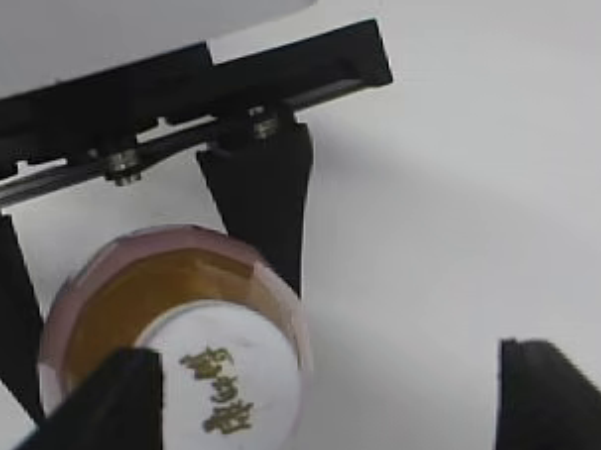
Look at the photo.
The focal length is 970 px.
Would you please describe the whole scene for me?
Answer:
A faceted, amber and pinkish container with a round white lid bearing gold-coloured characters sits at the lower left, between two black fingers of a mechanism that extends from the top. The background is a plain, pale surface. Dark, blurry gripper tips show at the bottom edge of the view.
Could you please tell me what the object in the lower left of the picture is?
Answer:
A container with a white lid
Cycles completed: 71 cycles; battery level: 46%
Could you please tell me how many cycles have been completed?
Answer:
71 cycles
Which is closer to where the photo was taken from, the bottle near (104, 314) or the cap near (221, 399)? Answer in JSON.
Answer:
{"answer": "cap"}
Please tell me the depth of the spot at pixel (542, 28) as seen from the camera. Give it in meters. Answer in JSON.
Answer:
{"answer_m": 0.453}
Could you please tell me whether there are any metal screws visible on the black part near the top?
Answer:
Yes, metal screws are visible on the black part there.
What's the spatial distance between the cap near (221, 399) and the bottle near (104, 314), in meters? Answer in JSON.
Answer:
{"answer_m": 0.050}
